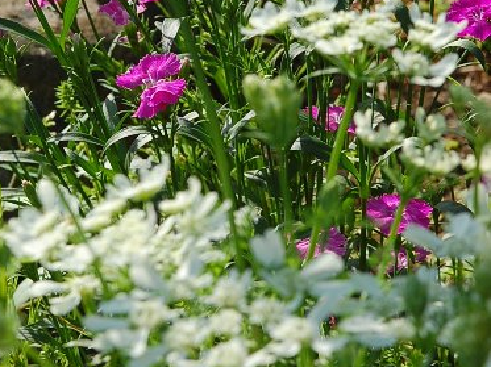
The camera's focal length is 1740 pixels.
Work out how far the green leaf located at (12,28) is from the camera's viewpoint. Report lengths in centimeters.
About 96.6 centimeters from the camera.
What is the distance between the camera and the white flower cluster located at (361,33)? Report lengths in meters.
Its depth is about 0.772 meters.
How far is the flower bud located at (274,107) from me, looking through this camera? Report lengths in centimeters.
That's 72.9 centimeters.
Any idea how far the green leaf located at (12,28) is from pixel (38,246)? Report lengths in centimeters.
Somewhere around 26.4 centimeters.
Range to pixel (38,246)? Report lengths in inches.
Roughly 28.5 inches.
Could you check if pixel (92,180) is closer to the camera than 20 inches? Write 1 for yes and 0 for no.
0
